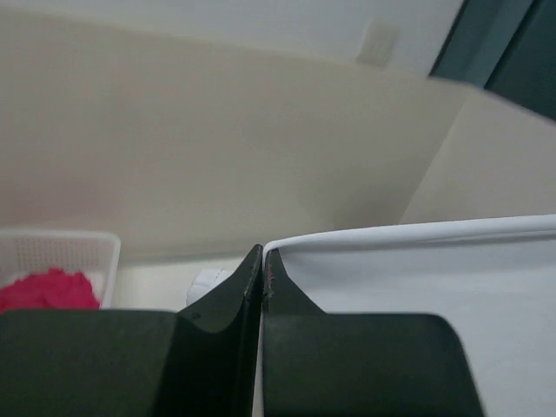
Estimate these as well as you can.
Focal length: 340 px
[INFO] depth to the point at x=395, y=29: 79.0 cm.
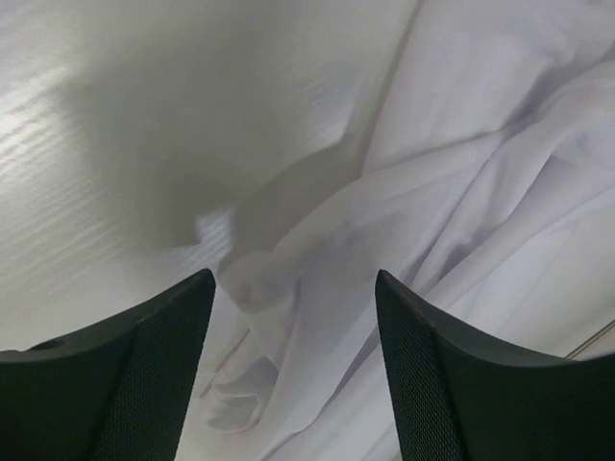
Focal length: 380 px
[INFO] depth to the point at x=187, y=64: 13.0 cm.
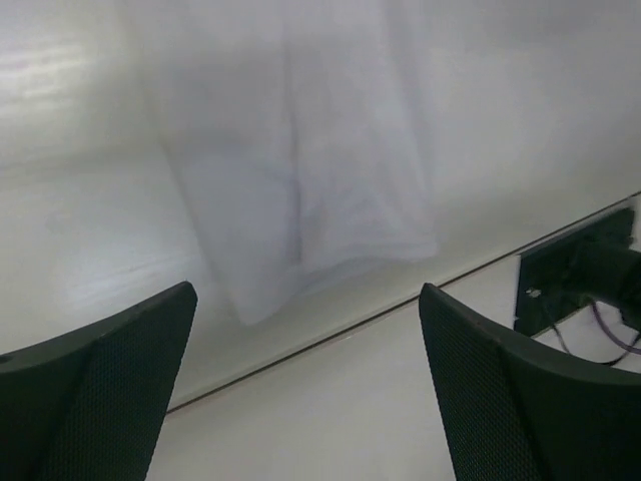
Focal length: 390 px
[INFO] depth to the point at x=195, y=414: 28.3 cm.
